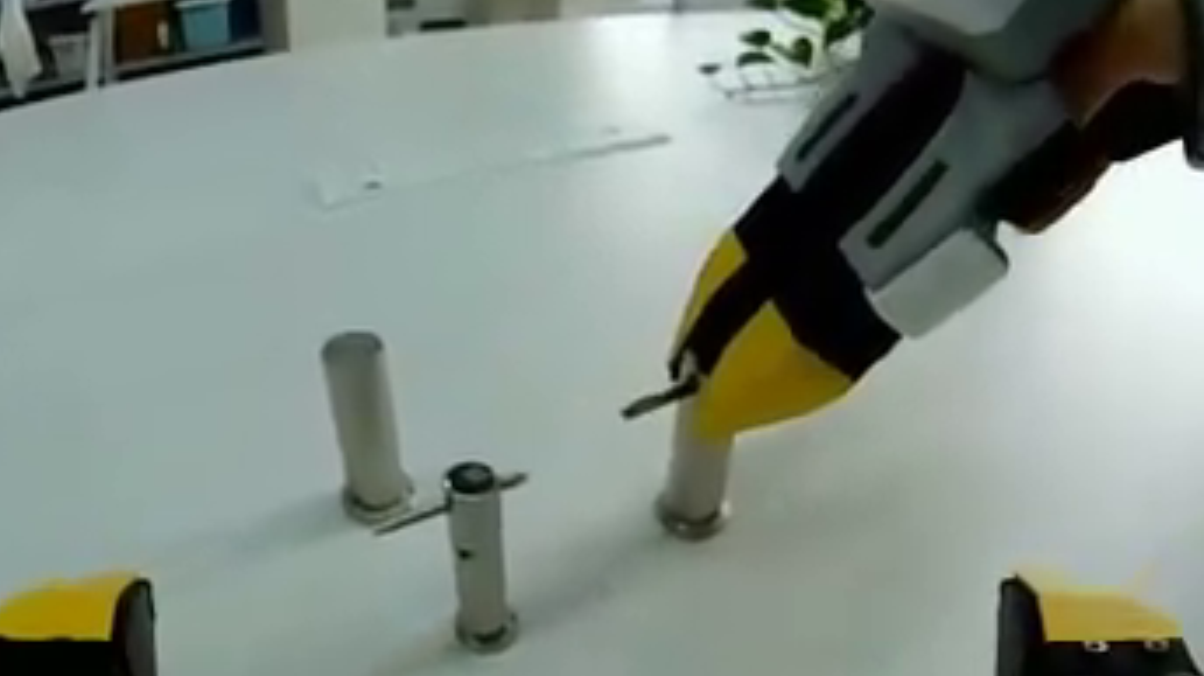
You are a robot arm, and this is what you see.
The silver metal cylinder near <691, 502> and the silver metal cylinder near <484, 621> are 3 inches apart.
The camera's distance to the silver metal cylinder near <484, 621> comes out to 7 inches.
